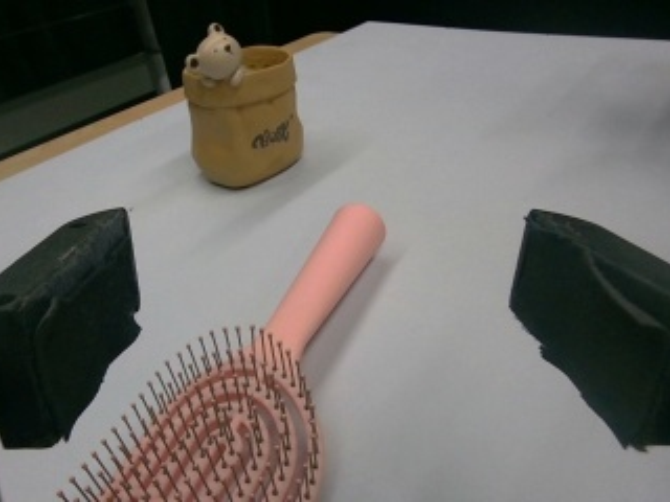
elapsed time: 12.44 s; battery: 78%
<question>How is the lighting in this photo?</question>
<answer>Rather dim, with soft shadows.</answer>
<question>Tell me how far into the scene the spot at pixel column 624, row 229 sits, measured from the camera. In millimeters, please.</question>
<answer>approx. 266mm</answer>
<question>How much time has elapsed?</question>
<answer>The elapsed time is 12.44 s.</answer>
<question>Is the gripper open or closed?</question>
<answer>It is open.</answer>
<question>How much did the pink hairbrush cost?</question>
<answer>Can't tell from the photo.</answer>
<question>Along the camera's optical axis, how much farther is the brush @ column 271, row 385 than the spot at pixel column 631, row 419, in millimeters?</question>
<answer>approx. 93mm</answer>
